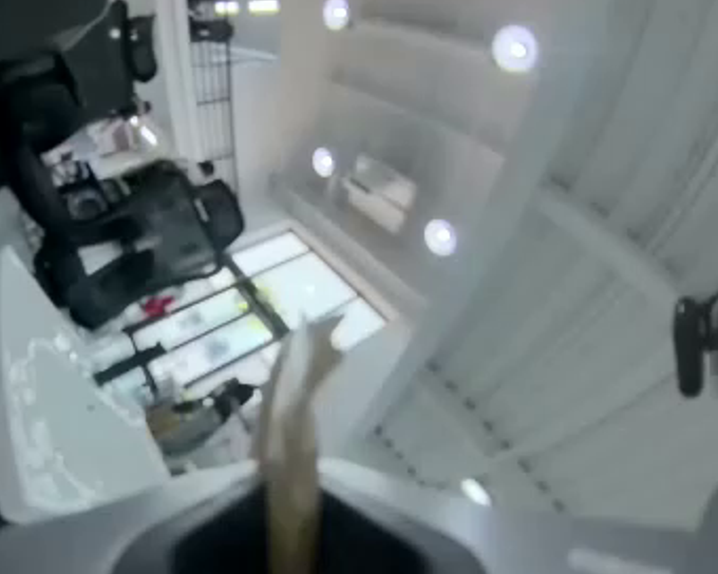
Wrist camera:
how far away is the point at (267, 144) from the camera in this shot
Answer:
619.2cm
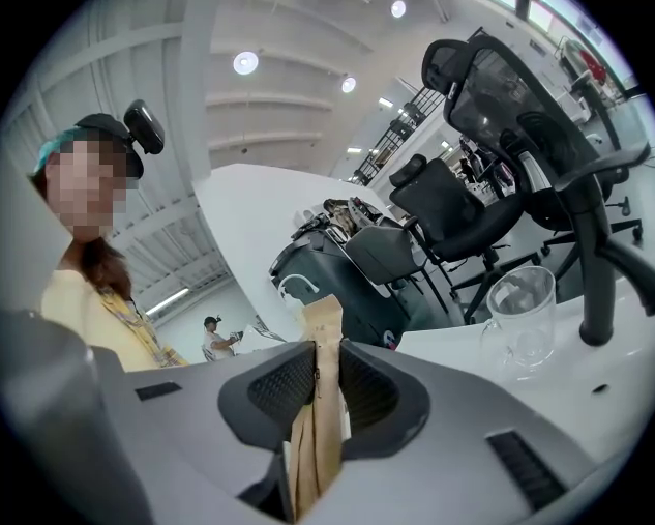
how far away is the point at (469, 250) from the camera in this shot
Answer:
52.0cm
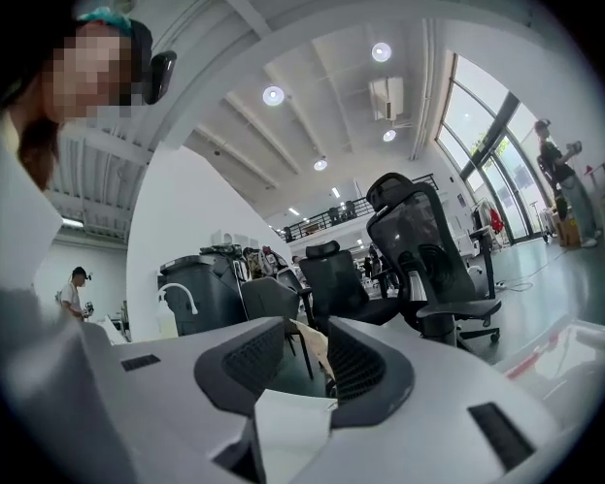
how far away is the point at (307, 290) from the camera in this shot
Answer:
82.9cm
